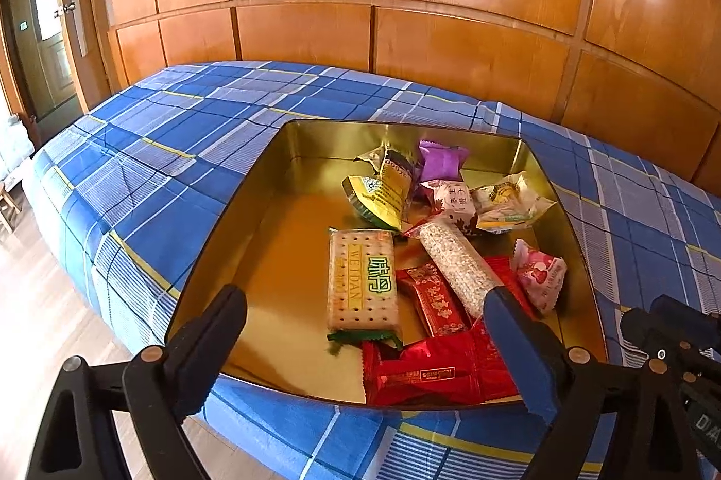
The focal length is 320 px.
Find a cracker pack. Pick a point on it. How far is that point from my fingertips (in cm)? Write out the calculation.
Where the fingertips would meet: at (363, 280), depth ≈ 13.1 cm
Cracker pack: at (363, 283), depth ≈ 22.0 cm
Forward = object depth − fingertip depth = 22.0 − 13.1 = 8.9 cm
Right of the fingertips ≈ 0.0 cm
Down from the fingertips ≈ 2.6 cm
Distance = √(forward² + right² + down²) = √(8.9² + 0.0² + 2.6²) = 9.3 cm
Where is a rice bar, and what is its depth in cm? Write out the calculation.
Location: (457, 264)
Edge pixels: (442, 274), (474, 248)
Size in the image = √((474 − 442)² + (274 − 248)²) = 41 px
Physical size ≈ 3.0 cm
Distance from the camera = focal length × physical size / size in the image = 320 × 3.0 / 41 = 23.4 cm
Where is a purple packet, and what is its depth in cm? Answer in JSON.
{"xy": [442, 161], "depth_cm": 31.7}
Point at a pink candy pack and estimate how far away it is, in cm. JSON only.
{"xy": [539, 274], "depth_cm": 21.1}
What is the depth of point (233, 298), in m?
0.093
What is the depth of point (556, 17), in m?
0.402
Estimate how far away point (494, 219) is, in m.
0.255
